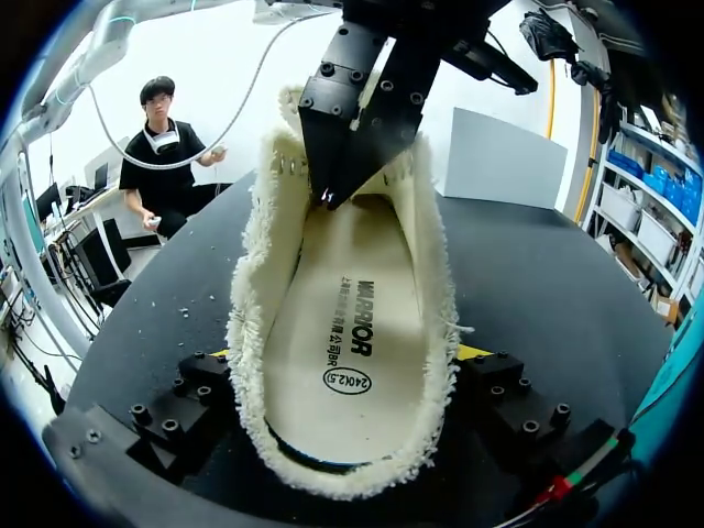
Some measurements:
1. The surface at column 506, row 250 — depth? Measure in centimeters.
Approximately 20.9 centimeters
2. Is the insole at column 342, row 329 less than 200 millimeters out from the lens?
Yes
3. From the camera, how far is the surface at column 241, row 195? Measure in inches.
Approximately 13.3 inches
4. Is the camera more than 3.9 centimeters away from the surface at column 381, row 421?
Yes
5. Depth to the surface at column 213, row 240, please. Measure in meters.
Approximately 0.216 meters
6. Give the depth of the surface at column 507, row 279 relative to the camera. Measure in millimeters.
Approximately 169 millimeters
